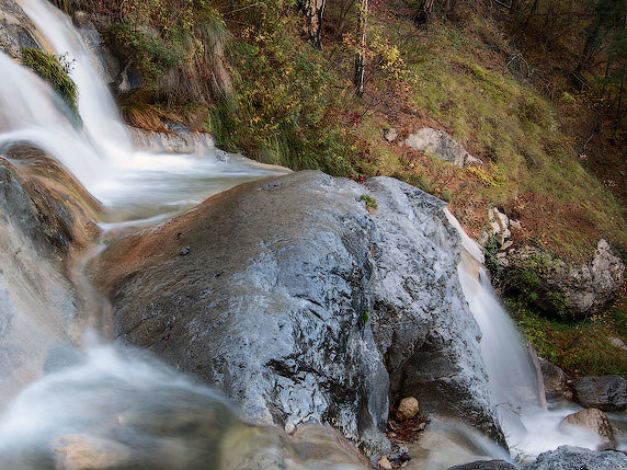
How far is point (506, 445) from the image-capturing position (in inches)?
282

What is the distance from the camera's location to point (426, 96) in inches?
621

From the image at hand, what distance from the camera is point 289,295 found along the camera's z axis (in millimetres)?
4988

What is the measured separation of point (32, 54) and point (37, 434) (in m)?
5.80

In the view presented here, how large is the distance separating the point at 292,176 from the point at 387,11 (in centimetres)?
1319

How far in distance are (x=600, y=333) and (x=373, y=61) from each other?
7.49 m

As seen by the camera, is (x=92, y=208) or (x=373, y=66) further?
(x=373, y=66)

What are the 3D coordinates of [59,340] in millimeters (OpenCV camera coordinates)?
(-1858, 765, 4513)

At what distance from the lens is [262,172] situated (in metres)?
8.97

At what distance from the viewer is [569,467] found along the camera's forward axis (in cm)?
307

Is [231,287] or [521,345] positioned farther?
[521,345]

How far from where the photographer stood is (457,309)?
809cm

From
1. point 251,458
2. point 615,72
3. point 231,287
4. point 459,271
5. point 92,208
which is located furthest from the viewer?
point 615,72

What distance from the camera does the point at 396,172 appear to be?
12873mm

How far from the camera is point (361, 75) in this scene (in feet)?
44.4

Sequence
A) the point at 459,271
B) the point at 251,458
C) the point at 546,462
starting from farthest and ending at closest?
the point at 459,271, the point at 251,458, the point at 546,462

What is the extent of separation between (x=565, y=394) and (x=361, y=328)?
7.51m

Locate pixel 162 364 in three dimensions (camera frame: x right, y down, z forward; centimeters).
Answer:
(-107, 90, 443)

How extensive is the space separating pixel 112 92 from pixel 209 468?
7113 mm

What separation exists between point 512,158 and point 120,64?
10269 millimetres

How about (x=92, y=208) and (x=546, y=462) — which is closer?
(x=546, y=462)

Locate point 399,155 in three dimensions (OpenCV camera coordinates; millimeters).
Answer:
(1744, -1703, 13549)

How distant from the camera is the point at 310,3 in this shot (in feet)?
42.5
